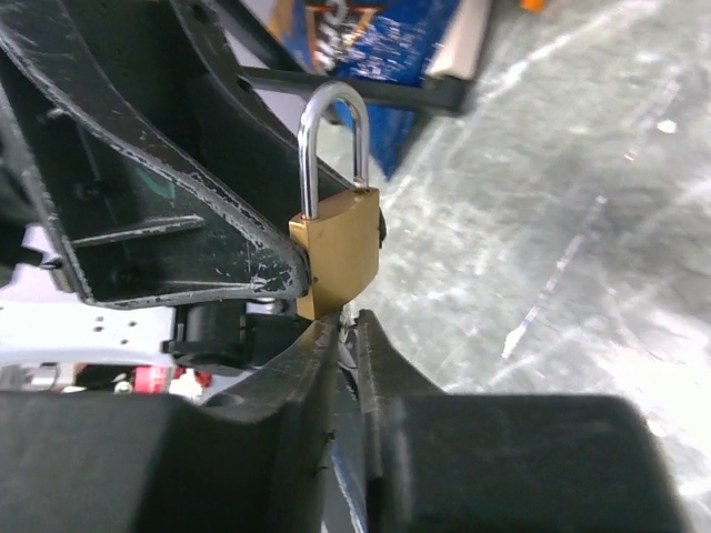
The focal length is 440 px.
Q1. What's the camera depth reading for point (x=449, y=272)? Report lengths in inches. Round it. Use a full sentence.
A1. The depth at point (x=449, y=272) is 13 in.

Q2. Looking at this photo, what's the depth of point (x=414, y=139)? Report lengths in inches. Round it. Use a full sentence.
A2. In this image, the depth of point (x=414, y=139) is roughly 16 in.

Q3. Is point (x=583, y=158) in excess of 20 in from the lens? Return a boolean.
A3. false

